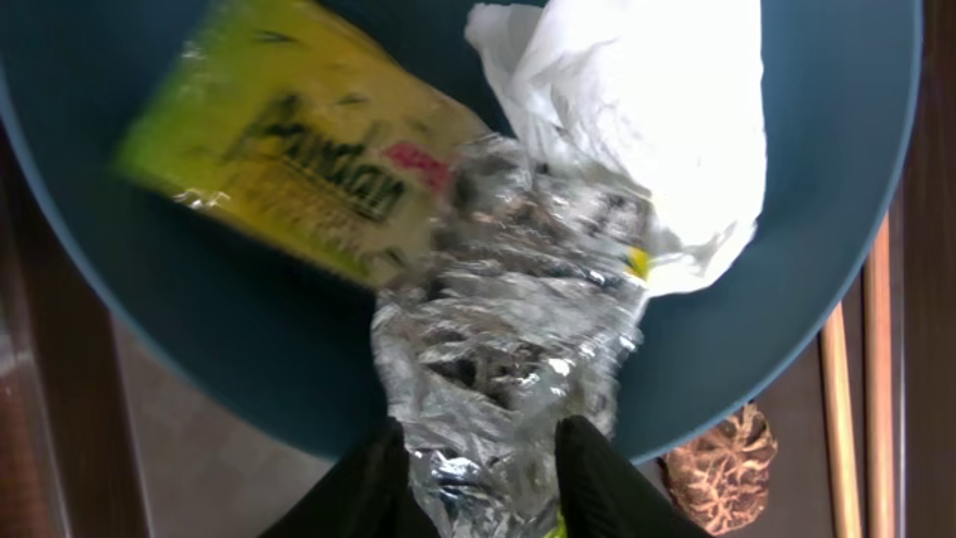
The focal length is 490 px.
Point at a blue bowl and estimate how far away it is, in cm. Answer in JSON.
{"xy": [250, 323], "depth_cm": 11.4}
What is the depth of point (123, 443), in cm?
13.6
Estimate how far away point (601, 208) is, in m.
0.119
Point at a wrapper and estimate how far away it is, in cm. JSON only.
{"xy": [505, 323], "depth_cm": 10.4}
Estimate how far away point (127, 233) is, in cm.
9.7
